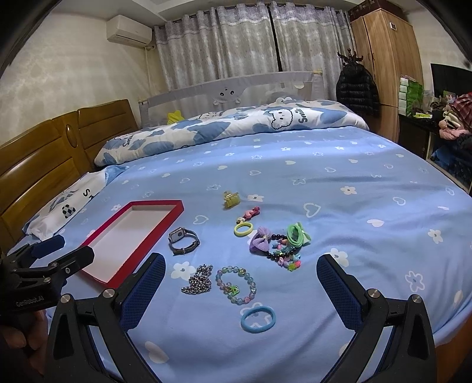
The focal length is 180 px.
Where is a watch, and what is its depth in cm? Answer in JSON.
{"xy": [179, 233], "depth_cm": 34.6}
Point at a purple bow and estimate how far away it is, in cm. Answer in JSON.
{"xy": [259, 242], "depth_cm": 28.7}
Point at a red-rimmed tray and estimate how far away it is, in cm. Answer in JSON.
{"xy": [121, 242], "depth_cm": 36.1}
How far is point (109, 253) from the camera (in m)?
0.33
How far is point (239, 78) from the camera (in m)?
1.38
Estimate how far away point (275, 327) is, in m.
0.17
